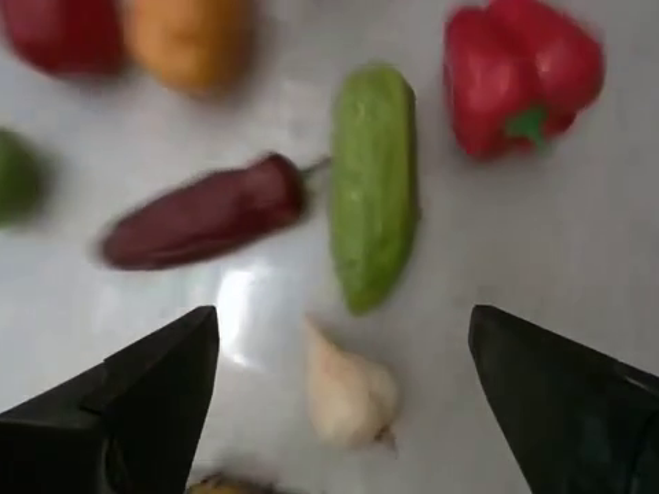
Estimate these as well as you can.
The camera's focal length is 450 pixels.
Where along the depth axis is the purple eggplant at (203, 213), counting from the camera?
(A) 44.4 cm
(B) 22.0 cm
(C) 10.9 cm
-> (B)
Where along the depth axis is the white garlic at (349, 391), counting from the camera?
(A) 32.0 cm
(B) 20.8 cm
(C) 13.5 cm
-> (B)
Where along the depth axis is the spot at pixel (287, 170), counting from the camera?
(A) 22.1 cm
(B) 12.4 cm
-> (A)
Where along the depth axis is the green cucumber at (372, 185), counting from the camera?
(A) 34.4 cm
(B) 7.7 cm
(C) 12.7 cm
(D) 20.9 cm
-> (D)
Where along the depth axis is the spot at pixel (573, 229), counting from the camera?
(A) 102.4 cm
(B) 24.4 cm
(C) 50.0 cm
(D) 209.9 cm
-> (B)
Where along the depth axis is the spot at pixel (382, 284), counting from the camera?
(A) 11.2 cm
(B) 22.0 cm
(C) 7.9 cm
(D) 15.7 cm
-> (B)
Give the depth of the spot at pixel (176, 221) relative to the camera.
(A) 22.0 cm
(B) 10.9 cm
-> (A)
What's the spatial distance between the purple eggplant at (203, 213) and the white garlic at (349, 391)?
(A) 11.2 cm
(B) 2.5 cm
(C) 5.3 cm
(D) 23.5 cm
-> (A)
